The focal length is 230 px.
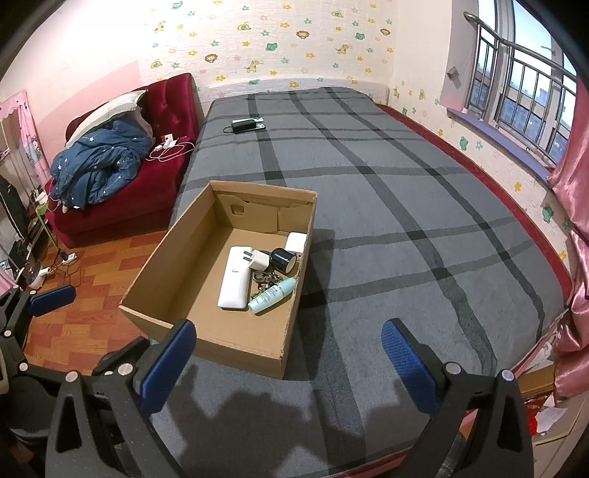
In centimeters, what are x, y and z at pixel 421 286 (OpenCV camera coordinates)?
(25.6, 6.2, 38.9)

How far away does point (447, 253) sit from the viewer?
1.459 feet

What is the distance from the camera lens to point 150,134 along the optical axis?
1.208m

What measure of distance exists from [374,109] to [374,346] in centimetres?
150.7

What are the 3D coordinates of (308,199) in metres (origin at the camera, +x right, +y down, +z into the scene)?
(0.033, -0.101, 0.404)

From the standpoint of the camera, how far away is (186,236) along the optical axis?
0.362 metres

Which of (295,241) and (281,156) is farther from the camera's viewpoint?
(281,156)

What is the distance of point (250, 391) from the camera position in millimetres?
268

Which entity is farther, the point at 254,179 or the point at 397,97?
the point at 397,97

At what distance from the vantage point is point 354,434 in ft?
0.724

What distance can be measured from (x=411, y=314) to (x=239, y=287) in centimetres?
30.4

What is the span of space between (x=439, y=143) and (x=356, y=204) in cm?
107.2

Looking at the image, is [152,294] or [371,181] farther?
[371,181]

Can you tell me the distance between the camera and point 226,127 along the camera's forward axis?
953 mm

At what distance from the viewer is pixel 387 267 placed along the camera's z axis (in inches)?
16.60

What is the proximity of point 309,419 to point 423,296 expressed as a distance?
300mm

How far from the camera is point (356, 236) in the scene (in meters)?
0.476

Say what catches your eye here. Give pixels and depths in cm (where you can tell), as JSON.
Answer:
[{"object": "blue quilt", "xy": [99, 169]}, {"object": "grey blanket", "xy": [405, 221], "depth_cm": 51.5}]
